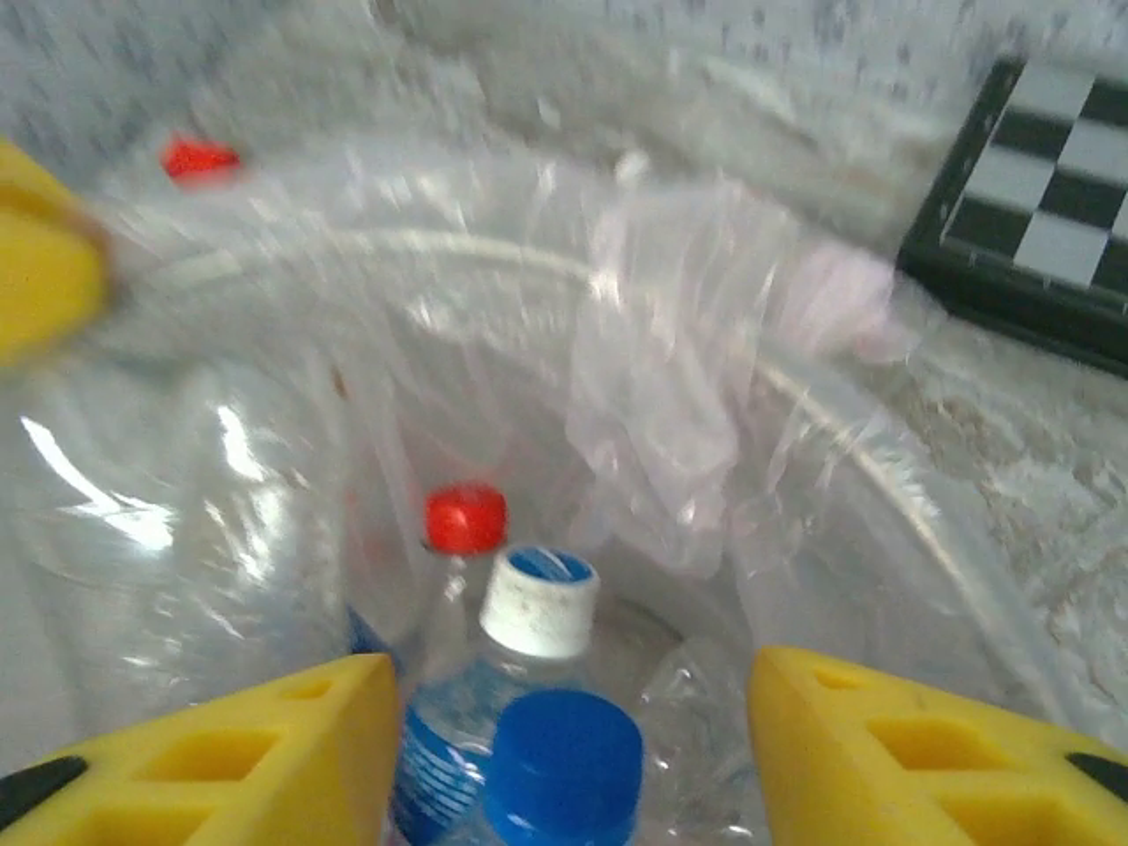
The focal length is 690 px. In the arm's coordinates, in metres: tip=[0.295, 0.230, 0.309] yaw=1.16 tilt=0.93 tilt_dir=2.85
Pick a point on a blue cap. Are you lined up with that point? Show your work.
Blue cap: at (566, 762)
Spot straight below the gripper: (610, 713)
Error right in the picture ~ -0.007 m
Error up in the picture ~ -0.009 m
Picture right, in the arm's axes = (cos(yaw), sin(yaw)) = (cos(1.16), sin(1.16)) = (0.399, 0.917)
Picture up, in the arm's axes = (-sin(yaw), cos(yaw)) = (-0.917, 0.399)
Move = error right * picture right + error up * picture up = -0.007 * (0.399, 0.917) + (-0.009) * (-0.917, 0.399) = (0.005, -0.010) m
New position = tip + move = (0.295, 0.230) + (0.005, -0.010) = (0.300, 0.220) m
Length of the move = sqrt(0.005**2 + (-0.010)**2) = 0.011 m
Lined up (within 0.02 m)? 0.011 < 0.02, so yes
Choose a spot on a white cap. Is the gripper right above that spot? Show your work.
White cap: at (538, 612)
Spot straight below the gripper: (610, 713)
Error right in the picture ~ -0.022 m
Error up in the picture ~ 0.028 m
Picture right, in the arm's axes = (cos(yaw), sin(yaw)) = (cos(1.16), sin(1.16)) = (0.399, 0.917)
Picture up, in the arm's axes = (-sin(yaw), cos(yaw)) = (-0.917, 0.399)
Move = error right * picture right + error up * picture up = -0.022 * (0.399, 0.917) + 0.028 * (-0.917, 0.399) = (-0.034, -0.009) m
New position = tip + move = (0.295, 0.230) + (-0.034, -0.009) = (0.261, 0.221) m
Length of the move = sqrt((-0.034)**2 + (-0.009)**2) = 0.035 m
Lined up (within 0.02 m)? 0.035 >= 0.02, so no
